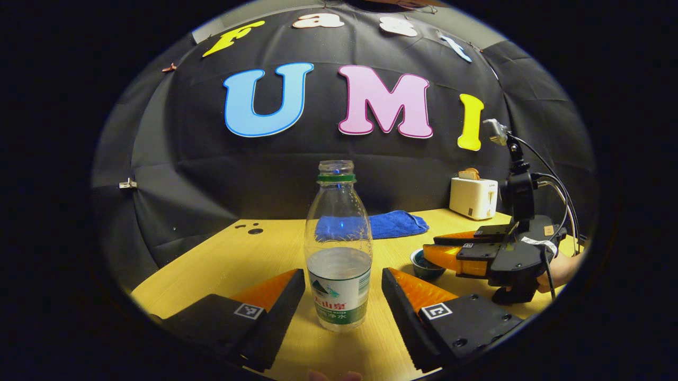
How far off is point 200,174 from whoever took this picture in mm? ~519 millimetres
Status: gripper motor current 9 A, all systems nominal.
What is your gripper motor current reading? It's 9 A.
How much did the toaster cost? I can't tell that from the photo.
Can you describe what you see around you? A clear plastic bottle stands on a light wooden table between two black and orange gripper fingers. Behind it are a blue cloth, a small dark bowl, a white toaster and, on the right, another black and orange gripper. Colourful letters spelling 'Fast UMI' hang on a black backdrop.
distance camera point 434,165
Answer in mm. ~640 millimetres
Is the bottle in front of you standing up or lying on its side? The bottle is standing upright.
Guess how far point 347,222 is from the lens. Answer in mm. ~129 millimetres
closer to camera: the wooden table seen at 238,264 or point 386,224? the wooden table seen at 238,264
